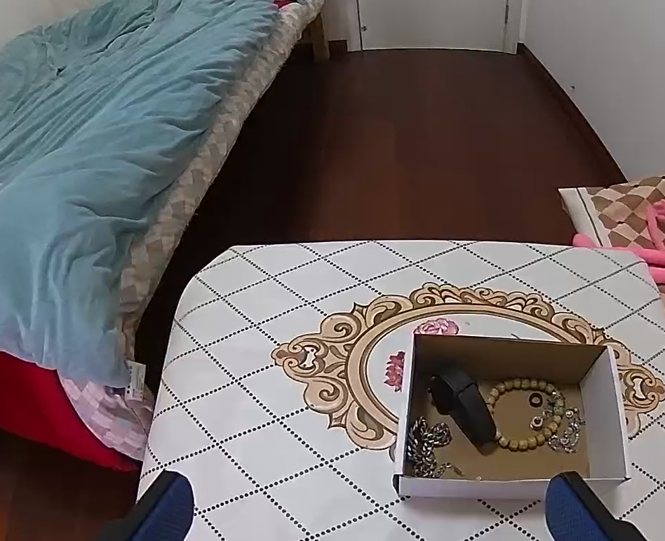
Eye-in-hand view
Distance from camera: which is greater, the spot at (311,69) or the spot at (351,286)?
The spot at (311,69)
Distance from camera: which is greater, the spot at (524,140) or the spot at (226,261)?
The spot at (524,140)
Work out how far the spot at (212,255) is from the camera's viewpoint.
~47.7in
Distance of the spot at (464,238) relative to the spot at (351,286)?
~29.7in
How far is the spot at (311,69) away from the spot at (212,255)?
~54.3in
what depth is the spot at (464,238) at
~45.0in
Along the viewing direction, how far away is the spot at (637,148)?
~41.3in
